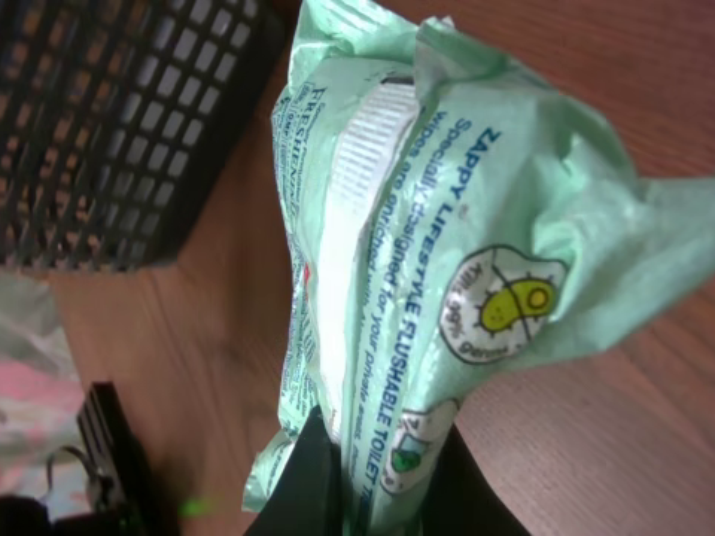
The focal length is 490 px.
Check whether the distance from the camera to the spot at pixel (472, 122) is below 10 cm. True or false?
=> True
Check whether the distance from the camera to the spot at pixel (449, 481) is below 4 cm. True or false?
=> False
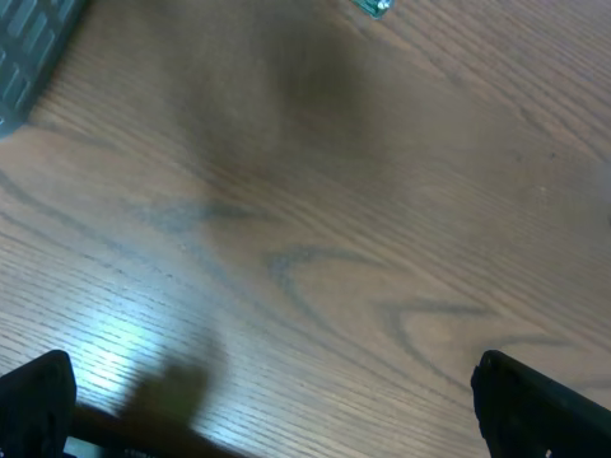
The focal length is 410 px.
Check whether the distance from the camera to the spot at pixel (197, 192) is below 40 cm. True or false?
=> True
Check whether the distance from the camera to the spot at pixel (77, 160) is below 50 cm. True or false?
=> True
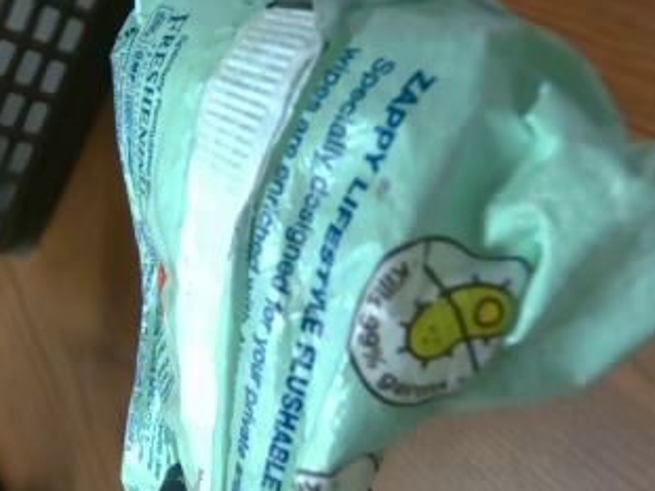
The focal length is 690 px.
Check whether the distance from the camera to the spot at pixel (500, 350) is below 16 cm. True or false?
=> True
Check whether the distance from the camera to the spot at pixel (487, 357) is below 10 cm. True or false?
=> True
